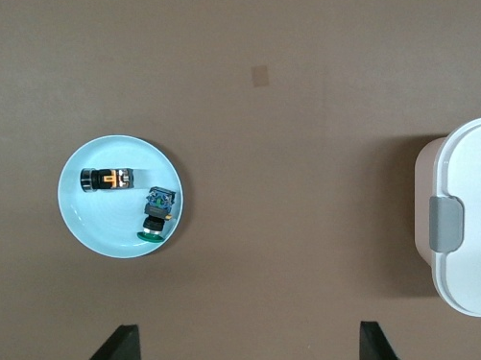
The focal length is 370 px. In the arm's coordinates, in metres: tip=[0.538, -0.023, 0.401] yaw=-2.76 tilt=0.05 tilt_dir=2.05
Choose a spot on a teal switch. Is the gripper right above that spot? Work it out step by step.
Teal switch: pixel (156, 211)
Spot straight below the gripper: (267, 192)
Gap right in the picture ≈ -0.161 m
Gap up in the picture ≈ -0.020 m
Picture right, in the arm's axes = (cos(yaw), sin(yaw)) = (cos(-2.76), sin(-2.76)) = (-0.928, -0.372)
Picture up, in the arm's axes = (-sin(yaw), cos(yaw)) = (0.372, -0.928)
Move = gap right × picture right + gap up × picture up = -0.161 × (-0.928, -0.372) + (-0.020) × (0.372, -0.928) = (0.142, 0.078) m
New position = tip + move = (0.538, -0.023) + (0.142, 0.078) = (0.680, 0.055) m
Length of the move = √(0.142² + 0.078²) = 0.162 m
Lined up (within 0.02 m)? 0.162 ≥ 0.02, so no
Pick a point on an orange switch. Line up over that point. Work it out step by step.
Orange switch: pixel (107, 179)
Spot straight below the gripper: (267, 192)
Gap right in the picture ≈ -0.228 m
Gap up in the picture ≈ 0.029 m
Picture right, in the arm's axes = (cos(yaw), sin(yaw)) = (cos(-2.76), sin(-2.76)) = (-0.928, -0.372)
Picture up, in the arm's axes = (-sin(yaw), cos(yaw)) = (0.372, -0.928)
Move = gap right × picture right + gap up × picture up = -0.228 × (-0.928, -0.372) + 0.029 × (0.372, -0.928) = (0.222, 0.058) m
New position = tip + move = (0.538, -0.023) + (0.222, 0.058) = (0.760, 0.035) m
Length of the move = √(0.222² + 0.058²) = 0.229 m
Lined up to begin with (within 0.02 m)? 0.229 ≥ 0.02, so no
